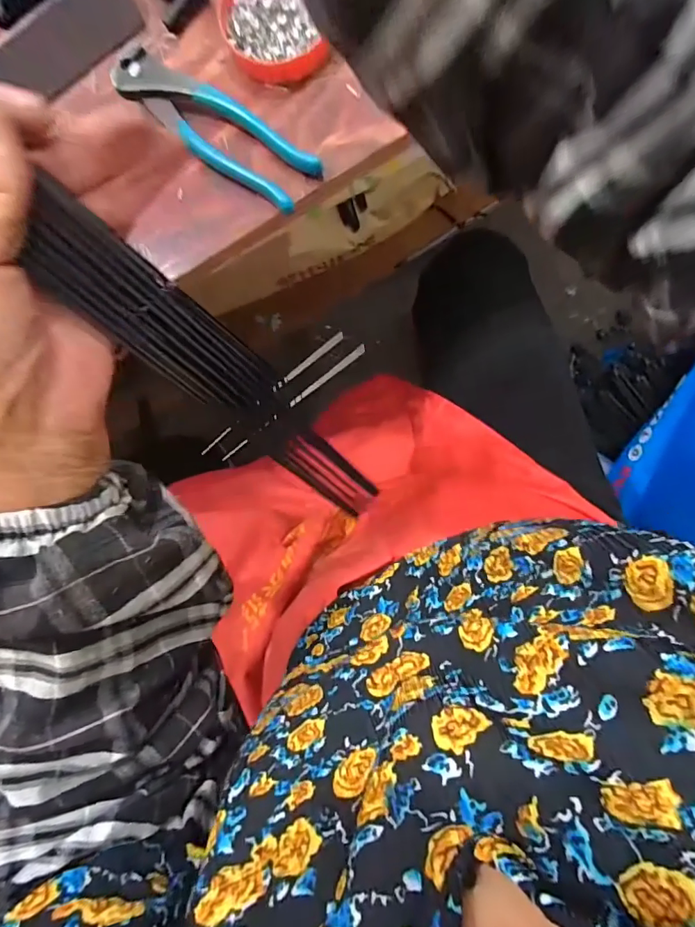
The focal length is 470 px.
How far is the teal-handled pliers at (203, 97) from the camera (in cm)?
31.5
